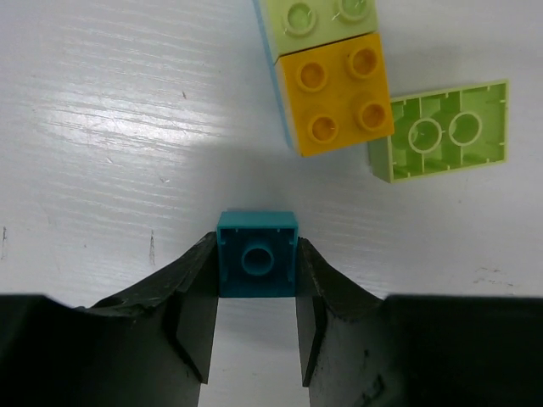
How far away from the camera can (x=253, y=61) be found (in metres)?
0.13

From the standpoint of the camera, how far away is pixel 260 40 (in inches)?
5.21

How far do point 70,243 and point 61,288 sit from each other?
0.02m

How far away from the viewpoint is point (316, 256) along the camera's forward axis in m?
0.12

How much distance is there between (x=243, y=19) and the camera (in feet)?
0.43

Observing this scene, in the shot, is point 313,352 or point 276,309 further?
point 276,309

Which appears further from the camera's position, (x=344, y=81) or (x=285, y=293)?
(x=285, y=293)

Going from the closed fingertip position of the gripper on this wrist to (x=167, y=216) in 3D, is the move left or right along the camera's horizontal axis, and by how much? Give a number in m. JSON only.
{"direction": "left", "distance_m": 0.041}

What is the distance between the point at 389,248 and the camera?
0.16m

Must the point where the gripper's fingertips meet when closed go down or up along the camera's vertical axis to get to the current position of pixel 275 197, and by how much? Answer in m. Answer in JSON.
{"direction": "up", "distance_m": 0.020}

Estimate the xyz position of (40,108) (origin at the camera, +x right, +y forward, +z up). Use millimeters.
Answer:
(-94, 134, 40)

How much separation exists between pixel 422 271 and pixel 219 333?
0.349ft

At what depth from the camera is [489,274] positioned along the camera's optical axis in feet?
0.55

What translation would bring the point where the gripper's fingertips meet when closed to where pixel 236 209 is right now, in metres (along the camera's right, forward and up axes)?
(-0.010, 0.001, 0.015)

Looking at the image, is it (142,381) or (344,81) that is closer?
(142,381)

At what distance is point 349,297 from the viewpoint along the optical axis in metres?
0.08

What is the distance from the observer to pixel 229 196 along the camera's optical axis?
0.15 metres

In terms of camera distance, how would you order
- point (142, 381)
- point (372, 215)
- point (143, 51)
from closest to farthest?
1. point (142, 381)
2. point (143, 51)
3. point (372, 215)

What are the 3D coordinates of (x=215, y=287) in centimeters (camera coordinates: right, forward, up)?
(-2.1, 12.7, -3.1)

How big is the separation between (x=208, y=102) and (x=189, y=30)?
1.10 inches

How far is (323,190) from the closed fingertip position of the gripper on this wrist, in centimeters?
3.8

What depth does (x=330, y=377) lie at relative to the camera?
6.6 centimetres

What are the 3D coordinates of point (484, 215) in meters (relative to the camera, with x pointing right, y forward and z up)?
(0.103, 0.159, -0.004)

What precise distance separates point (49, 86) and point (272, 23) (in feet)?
0.31

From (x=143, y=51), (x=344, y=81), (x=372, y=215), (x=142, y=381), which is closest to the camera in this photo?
(x=142, y=381)

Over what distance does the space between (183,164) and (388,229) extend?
0.10m

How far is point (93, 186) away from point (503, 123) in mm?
168
